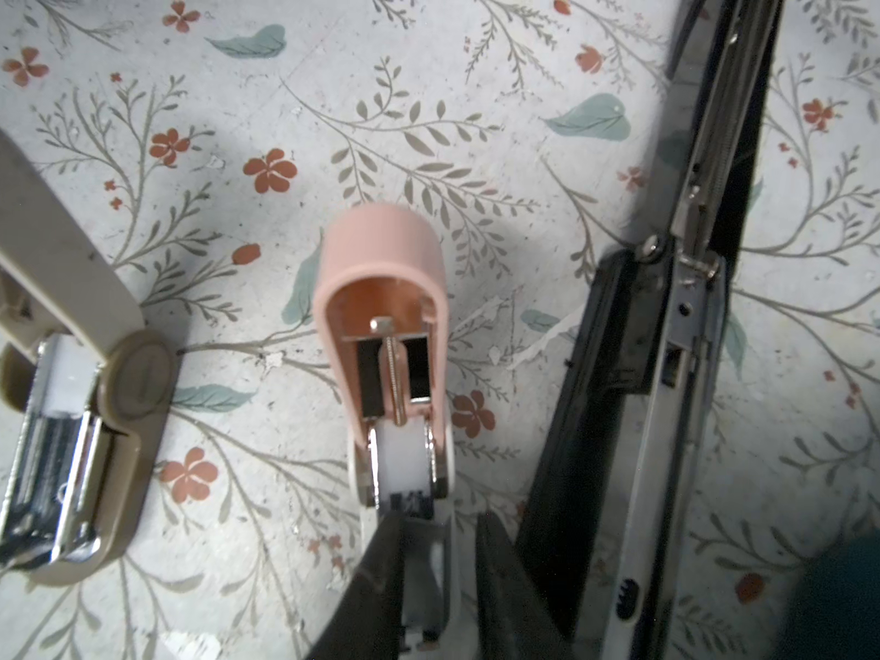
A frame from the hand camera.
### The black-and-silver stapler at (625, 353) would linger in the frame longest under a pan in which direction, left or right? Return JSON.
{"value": "right"}

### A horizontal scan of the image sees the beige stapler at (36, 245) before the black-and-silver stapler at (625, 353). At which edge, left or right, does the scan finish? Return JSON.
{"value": "right"}

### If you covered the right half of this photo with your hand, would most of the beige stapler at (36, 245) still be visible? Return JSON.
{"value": "yes"}

